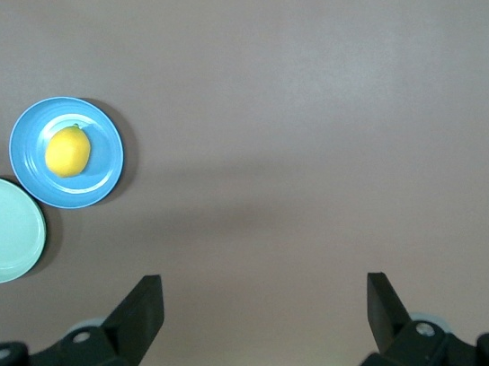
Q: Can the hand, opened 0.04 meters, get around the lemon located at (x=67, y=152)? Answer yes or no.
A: no
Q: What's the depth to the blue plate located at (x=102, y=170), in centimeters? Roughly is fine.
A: 62
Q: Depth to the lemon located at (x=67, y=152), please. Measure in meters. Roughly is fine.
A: 0.56
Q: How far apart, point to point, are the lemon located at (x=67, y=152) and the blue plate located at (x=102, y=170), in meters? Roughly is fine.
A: 0.07
